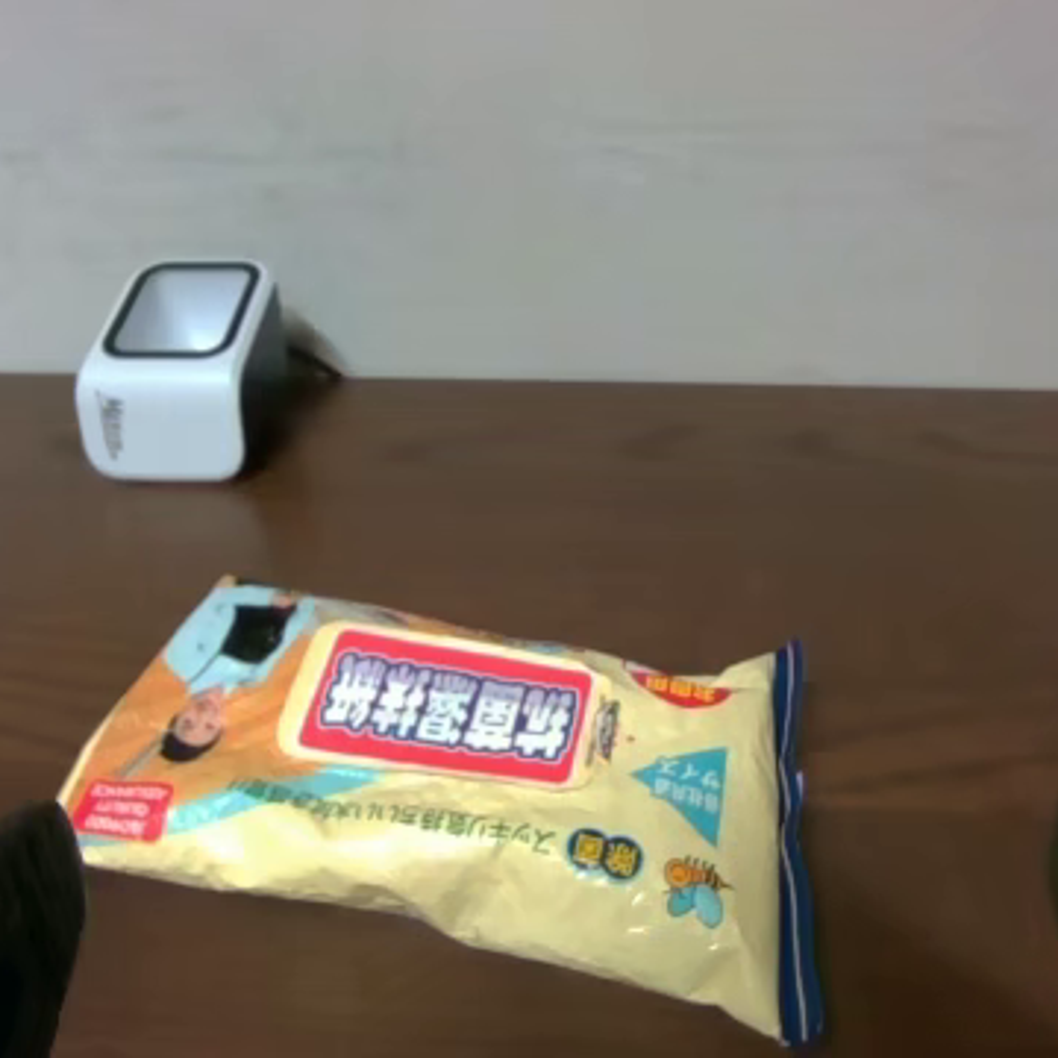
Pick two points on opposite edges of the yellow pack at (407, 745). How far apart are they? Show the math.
Actual size ≈ 20.1 cm
Edge pixels: (139, 676), (796, 845)
Apparent size = √((796 − 139)² + (845 − 676)²) = 678 px
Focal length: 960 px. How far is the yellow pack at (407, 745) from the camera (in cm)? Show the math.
Depth = focal length × actual size / apparent size = 960 × 20.1 / 678 = 28.5 cm
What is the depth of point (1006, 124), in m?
0.501
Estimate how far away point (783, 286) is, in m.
0.557
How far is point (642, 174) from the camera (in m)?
0.533
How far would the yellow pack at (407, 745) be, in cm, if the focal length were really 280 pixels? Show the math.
Depth = focal length × actual size / apparent size = 280 × 20.1 / 678 = 8.3 cm
